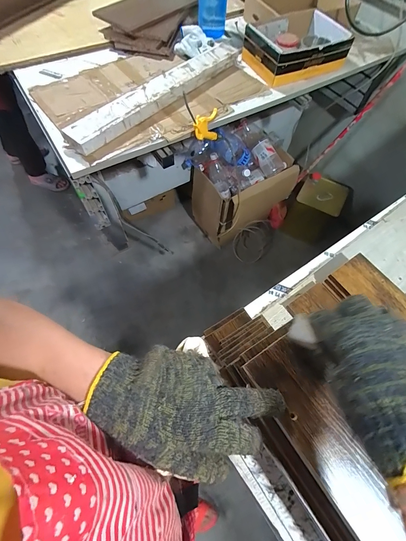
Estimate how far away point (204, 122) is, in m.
0.746
